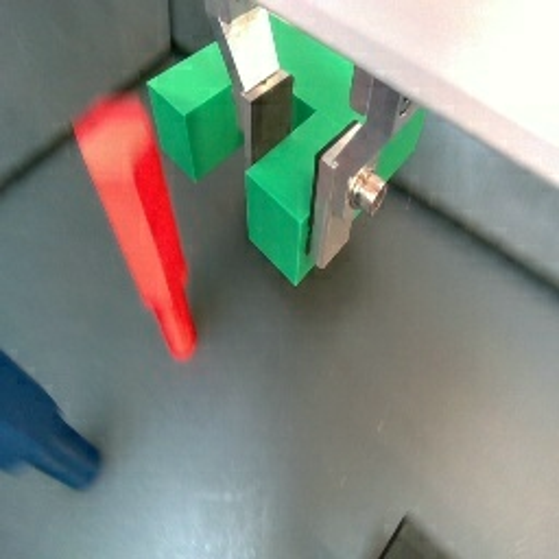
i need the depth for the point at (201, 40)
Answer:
284 mm
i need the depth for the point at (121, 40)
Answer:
267 mm
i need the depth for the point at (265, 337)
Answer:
186 mm
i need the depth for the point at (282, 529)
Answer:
147 mm
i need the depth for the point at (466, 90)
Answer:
62 mm
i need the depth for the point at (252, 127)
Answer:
146 mm
